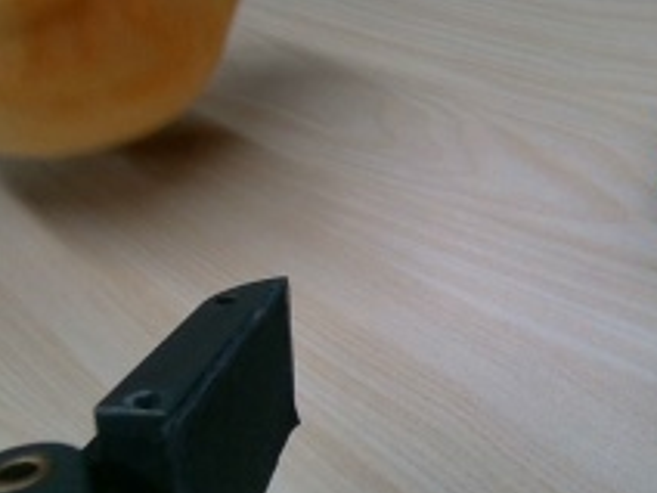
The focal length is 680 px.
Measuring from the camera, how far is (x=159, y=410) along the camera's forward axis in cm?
6.7

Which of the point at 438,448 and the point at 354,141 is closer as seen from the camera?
the point at 438,448

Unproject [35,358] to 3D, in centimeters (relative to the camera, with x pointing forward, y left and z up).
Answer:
(22.9, 8.9, -3.5)

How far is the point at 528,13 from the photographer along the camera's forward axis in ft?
0.95

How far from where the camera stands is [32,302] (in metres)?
0.25

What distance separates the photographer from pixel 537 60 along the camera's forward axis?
0.26m

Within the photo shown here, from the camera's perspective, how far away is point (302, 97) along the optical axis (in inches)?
11.63

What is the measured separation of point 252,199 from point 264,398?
16.7 centimetres

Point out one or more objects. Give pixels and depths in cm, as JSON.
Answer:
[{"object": "plush toy", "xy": [13, 4], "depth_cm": 20.1}]

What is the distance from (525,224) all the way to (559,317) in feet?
0.12

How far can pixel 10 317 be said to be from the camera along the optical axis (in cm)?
24.8

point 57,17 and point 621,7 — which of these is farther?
point 621,7

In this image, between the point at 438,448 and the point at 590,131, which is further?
the point at 590,131

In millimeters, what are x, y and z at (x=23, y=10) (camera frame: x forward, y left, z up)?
(203, 81, 64)

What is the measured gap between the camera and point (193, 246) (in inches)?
9.62

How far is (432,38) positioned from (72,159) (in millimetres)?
164

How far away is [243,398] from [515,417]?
0.306ft

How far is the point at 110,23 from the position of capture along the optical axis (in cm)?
21.6
